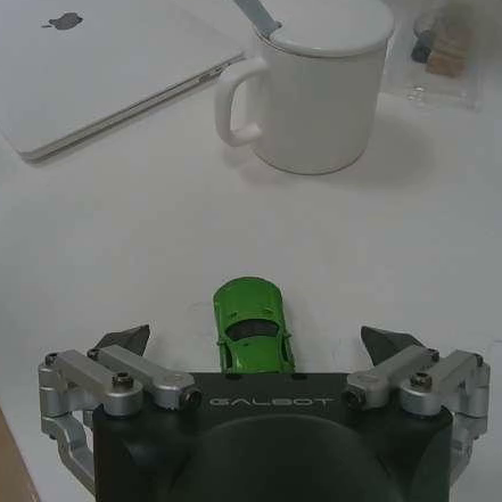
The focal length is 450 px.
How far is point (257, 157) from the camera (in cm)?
33.1
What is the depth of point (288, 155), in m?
0.307
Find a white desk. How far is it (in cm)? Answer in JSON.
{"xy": [92, 241], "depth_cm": 28.6}
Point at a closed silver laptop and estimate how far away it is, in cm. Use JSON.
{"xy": [70, 48], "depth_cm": 40.6}
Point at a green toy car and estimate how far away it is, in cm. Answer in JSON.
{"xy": [253, 324], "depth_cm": 22.8}
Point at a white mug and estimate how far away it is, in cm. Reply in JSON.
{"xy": [310, 82], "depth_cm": 26.3}
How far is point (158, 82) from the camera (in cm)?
37.2
